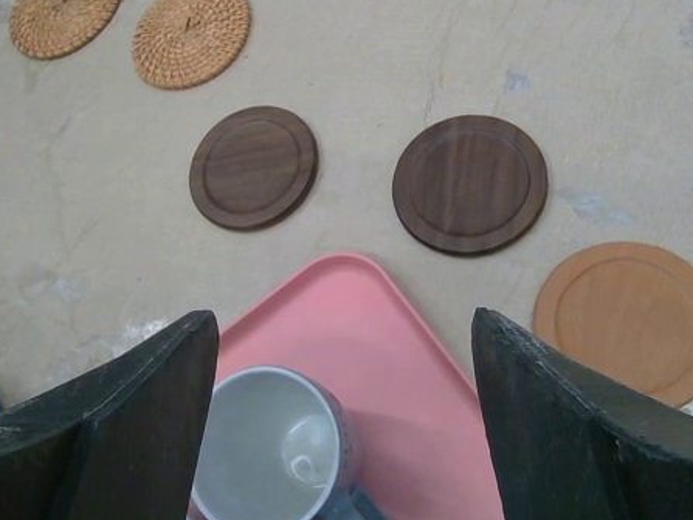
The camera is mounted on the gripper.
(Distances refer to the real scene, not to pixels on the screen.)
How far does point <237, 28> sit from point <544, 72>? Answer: It comes to 0.221 meters.
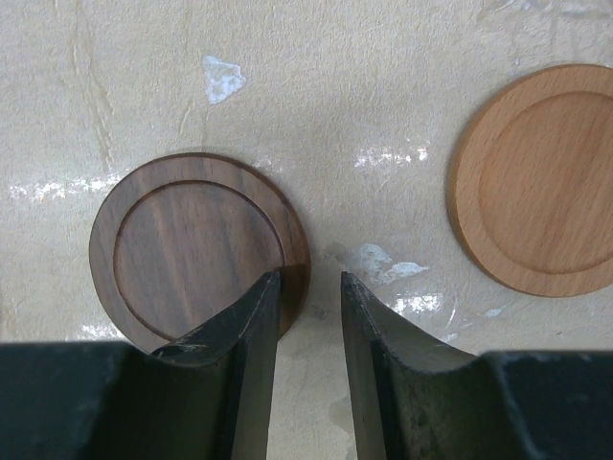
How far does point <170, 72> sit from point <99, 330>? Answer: It comes to 0.113 meters.
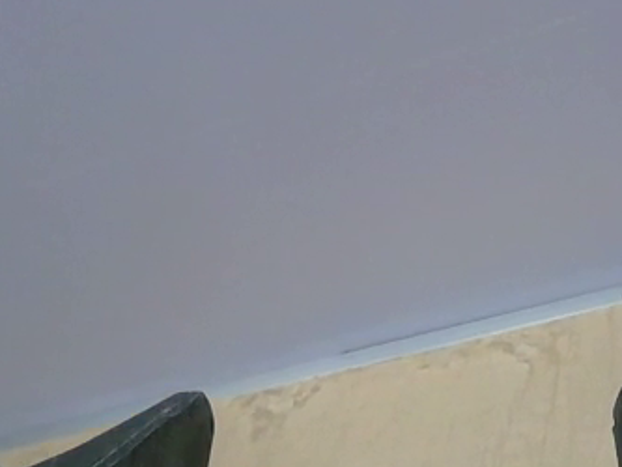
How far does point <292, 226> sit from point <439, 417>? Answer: It comes to 0.196 meters.
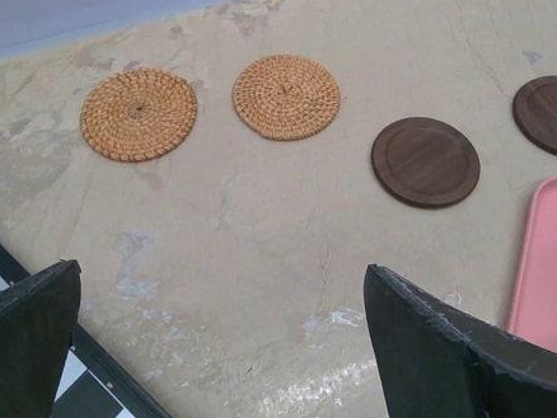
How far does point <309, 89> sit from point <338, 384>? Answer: It comes to 0.258 meters.
